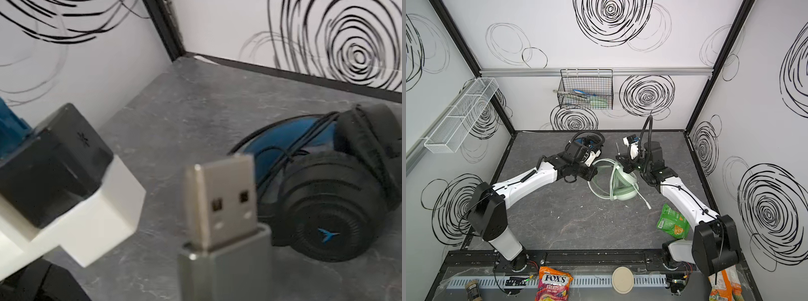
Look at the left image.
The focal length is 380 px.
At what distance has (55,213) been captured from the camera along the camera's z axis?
0.138 meters

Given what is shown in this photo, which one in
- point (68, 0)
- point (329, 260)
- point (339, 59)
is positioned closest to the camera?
point (329, 260)

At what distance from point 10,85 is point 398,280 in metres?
0.672

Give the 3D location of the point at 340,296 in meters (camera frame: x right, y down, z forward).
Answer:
(0.131, 0.129, 0.330)

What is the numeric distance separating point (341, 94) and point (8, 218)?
49.0 centimetres

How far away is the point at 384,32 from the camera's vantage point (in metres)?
0.504

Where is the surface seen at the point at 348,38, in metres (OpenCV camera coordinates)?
(0.212, -0.145, 0.550)

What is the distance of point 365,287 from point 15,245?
0.301m

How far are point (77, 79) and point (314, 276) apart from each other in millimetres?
592

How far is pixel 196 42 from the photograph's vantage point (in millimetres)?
847

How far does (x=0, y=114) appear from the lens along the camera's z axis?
134 mm

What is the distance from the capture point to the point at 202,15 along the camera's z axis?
0.781 m

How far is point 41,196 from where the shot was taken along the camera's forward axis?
0.135m

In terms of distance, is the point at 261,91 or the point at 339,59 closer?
the point at 339,59

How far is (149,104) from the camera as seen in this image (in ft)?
2.411

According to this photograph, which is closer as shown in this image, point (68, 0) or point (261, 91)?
point (261, 91)

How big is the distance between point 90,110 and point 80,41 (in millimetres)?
121

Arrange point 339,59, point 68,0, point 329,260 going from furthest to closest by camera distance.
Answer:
point 68,0 → point 339,59 → point 329,260

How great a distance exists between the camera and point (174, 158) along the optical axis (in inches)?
23.16

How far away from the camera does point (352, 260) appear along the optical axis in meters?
0.350

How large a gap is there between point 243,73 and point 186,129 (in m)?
0.146

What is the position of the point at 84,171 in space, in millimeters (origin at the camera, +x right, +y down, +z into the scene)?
(-39, 8, 135)
